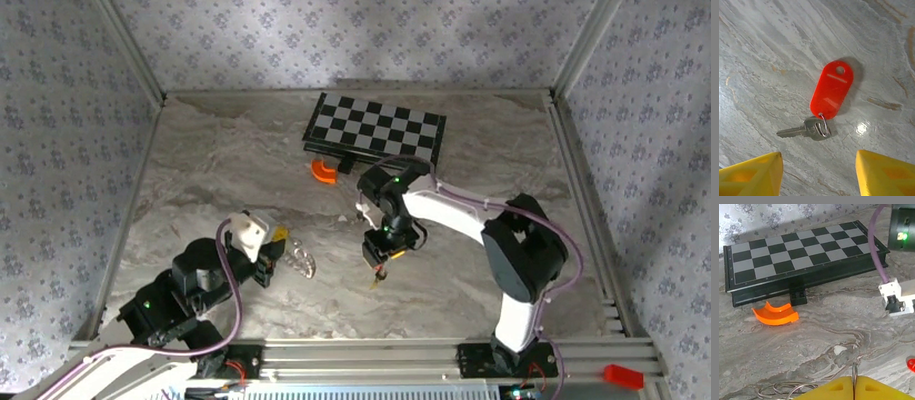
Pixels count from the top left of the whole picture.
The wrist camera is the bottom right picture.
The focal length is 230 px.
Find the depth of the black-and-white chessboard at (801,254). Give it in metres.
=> Close to 0.522 m.
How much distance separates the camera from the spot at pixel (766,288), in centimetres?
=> Around 47.4 cm.
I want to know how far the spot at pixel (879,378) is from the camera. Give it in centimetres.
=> Around 33.1 cm.
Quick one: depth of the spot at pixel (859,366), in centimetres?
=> I'd estimate 34.9 cm.
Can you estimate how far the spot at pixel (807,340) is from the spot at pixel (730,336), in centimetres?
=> It comes to 13.9 cm.
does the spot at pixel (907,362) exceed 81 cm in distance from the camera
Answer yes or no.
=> No.
